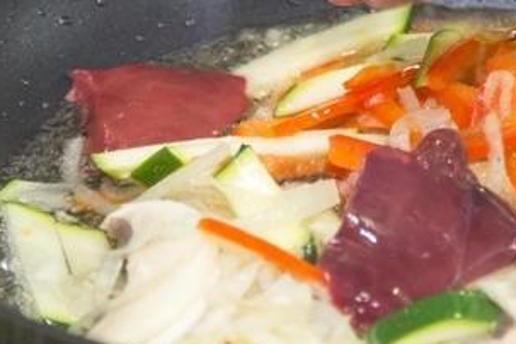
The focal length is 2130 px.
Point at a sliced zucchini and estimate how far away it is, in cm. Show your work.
Pixel: (201, 147)
Edge pixels: (92, 160), (382, 137)
Span in the image = sqrt((382 - 92)^2 + (160 - 137)^2) = 291 px
Physical span: about 7.8 cm
Distance from the camera = focal length * physical span / span in the image = 2130 * 7.8 / 291 = 57.1 cm
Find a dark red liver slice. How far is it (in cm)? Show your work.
Pixel: (416, 230)
Edge pixels: (331, 288), (481, 186)
Span in the image = sqrt((481 - 331)^2 + (288 - 186)^2) = 181 px
Physical span: about 4.3 cm
Distance from the camera = focal length * physical span / span in the image = 2130 * 4.3 / 181 = 50.6 cm
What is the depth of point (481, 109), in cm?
56.5
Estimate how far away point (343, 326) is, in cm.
49.1
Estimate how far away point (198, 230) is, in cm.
51.1
